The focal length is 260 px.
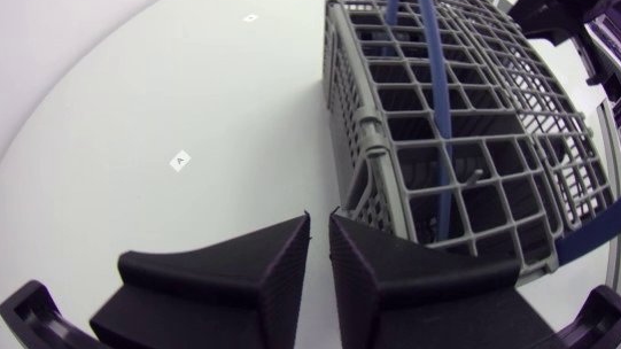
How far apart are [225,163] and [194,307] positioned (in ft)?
0.60

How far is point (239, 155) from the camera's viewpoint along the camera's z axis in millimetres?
217

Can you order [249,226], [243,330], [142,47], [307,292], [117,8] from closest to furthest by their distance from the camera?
[243,330]
[307,292]
[249,226]
[142,47]
[117,8]

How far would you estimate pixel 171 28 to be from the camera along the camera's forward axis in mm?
314

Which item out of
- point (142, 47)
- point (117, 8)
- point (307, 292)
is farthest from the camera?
point (117, 8)

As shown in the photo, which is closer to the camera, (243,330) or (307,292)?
(243,330)

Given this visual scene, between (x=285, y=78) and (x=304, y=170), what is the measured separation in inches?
4.31

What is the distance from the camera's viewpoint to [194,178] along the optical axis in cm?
20.7

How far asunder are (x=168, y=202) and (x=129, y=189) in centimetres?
4.9

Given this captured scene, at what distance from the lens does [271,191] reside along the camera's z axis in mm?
203

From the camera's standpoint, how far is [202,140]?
0.733 feet

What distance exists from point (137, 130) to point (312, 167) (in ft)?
0.62

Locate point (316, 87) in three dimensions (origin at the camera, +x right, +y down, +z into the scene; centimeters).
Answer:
(0.6, -8.7, 25.2)

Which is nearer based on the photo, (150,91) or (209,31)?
(150,91)

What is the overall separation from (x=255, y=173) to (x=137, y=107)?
0.571 feet

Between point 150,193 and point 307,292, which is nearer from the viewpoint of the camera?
point 307,292

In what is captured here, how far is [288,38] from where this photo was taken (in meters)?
0.29

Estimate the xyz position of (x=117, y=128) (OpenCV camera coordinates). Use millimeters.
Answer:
(-218, -47, 231)

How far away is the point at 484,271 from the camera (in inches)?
1.50

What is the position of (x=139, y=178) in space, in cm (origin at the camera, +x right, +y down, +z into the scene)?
(-15.9, 0.7, 20.5)

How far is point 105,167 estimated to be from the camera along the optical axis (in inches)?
8.26

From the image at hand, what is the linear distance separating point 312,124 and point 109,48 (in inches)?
15.26

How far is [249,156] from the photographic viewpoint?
0.22 m
